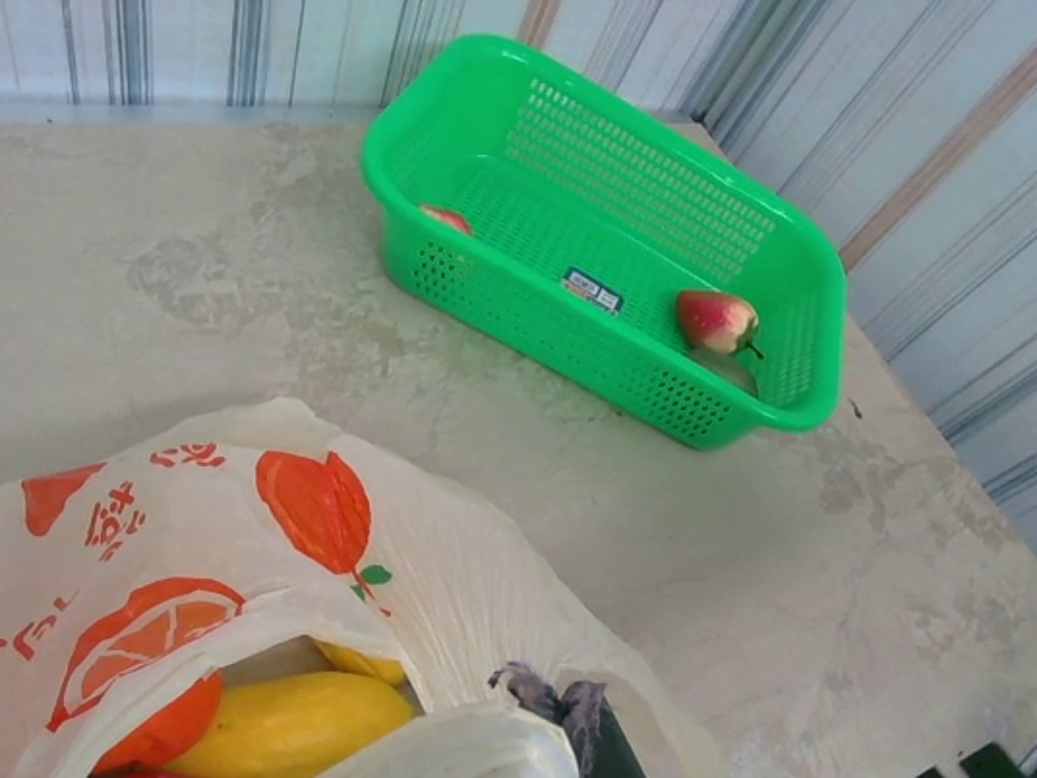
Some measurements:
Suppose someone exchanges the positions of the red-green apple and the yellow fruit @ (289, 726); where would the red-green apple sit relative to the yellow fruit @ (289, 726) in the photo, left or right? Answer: left
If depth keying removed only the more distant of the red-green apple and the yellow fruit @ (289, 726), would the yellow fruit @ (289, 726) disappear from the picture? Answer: no
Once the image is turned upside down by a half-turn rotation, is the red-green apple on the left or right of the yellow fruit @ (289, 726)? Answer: left
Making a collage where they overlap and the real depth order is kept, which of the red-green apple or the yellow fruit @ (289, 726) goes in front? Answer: the yellow fruit
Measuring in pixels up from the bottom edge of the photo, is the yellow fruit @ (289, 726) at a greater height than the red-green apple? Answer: no
